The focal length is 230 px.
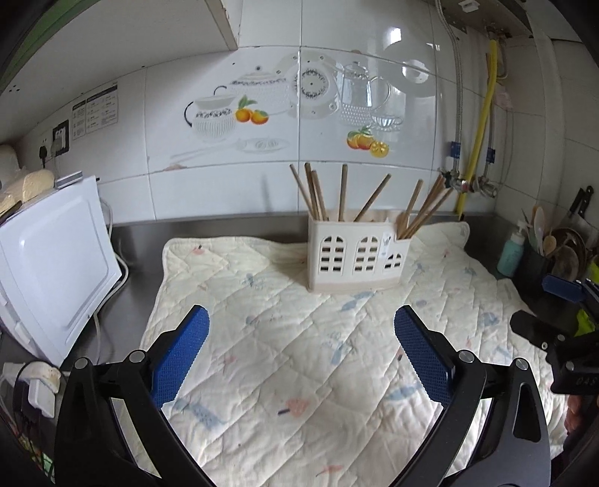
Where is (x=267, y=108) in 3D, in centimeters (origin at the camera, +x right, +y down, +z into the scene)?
(-6.7, -25.8, 38.8)

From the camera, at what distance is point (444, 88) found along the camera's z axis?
1.284ft

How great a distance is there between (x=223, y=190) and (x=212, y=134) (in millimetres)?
120

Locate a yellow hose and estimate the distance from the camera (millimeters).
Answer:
(483,125), 379 millimeters

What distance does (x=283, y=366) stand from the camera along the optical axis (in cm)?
27.3

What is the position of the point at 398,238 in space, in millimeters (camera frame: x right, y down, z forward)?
(177, -6, 396)

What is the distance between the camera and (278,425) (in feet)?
0.641

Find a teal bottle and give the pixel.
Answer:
(511, 251)

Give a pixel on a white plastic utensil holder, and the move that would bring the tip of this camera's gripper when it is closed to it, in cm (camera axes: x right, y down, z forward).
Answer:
(358, 255), offset (9.7, -1.2, 25.8)

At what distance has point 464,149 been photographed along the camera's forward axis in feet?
1.531

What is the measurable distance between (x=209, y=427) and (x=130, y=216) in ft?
1.563

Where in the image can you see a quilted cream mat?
[300,356]

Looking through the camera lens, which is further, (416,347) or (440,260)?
(440,260)

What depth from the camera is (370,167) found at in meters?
0.468

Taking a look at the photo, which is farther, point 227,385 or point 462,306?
point 462,306

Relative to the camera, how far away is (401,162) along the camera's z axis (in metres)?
0.470

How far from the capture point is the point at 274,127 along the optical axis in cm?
40.7

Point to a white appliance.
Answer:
[49, 270]

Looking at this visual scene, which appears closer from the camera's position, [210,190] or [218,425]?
[218,425]

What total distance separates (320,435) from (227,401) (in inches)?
4.55

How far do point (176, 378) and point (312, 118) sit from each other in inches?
17.97

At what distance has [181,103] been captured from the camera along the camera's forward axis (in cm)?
35.2
